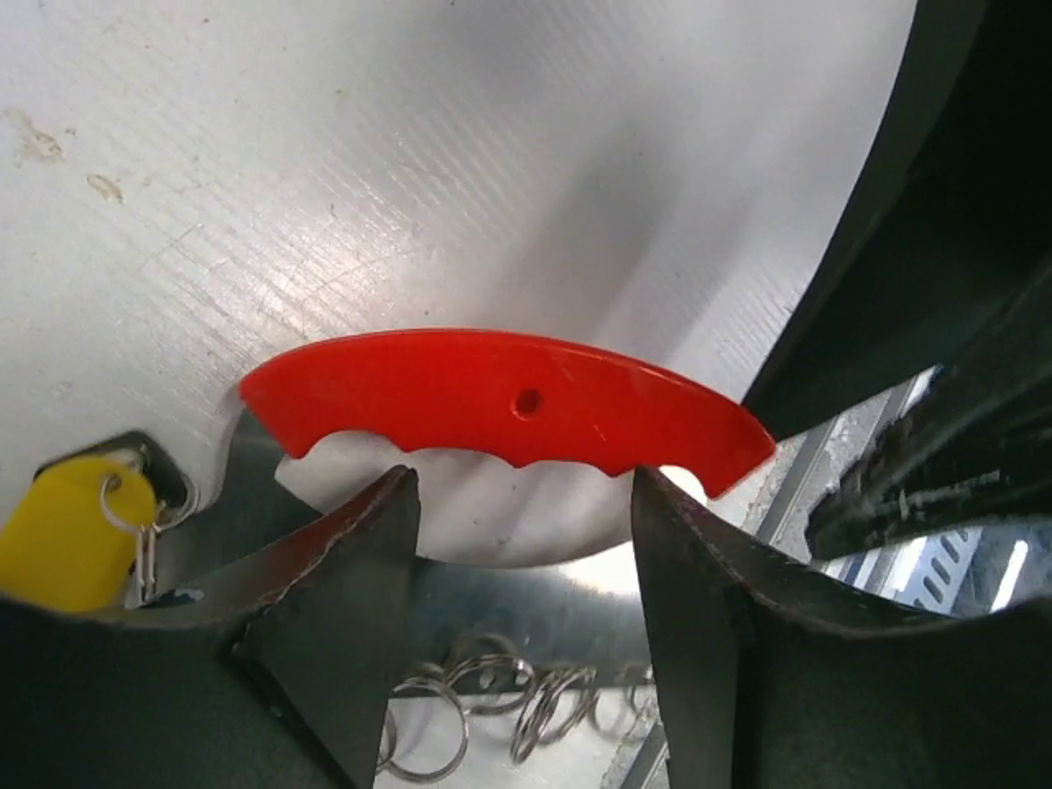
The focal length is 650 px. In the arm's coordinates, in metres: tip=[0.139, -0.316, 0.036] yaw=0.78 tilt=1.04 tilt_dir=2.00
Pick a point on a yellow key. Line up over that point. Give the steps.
Yellow key: pixel (68, 559)
Going straight down, the gripper lands at: (491, 475)
Offset right in the picture ≈ -0.090 m
Offset up in the picture ≈ -0.014 m
Picture right, in the arm's axes = (cos(yaw), sin(yaw)) = (cos(0.78), sin(0.78)) = (0.711, 0.703)
Picture up, in the arm's axes = (-sin(yaw), cos(yaw)) = (-0.703, 0.711)
Move = offset right × picture right + offset up × picture up = -0.090 × (0.711, 0.703) + (-0.014) × (-0.703, 0.711) = (-0.054, -0.073) m
Goal = tip + move = (0.139, -0.316) + (-0.054, -0.073) = (0.085, -0.389) m
Length of the move = √((-0.054)² + (-0.073)²) = 0.091 m
Lined up before moving (within 0.02 m)? 0.091 ≥ 0.02, so no
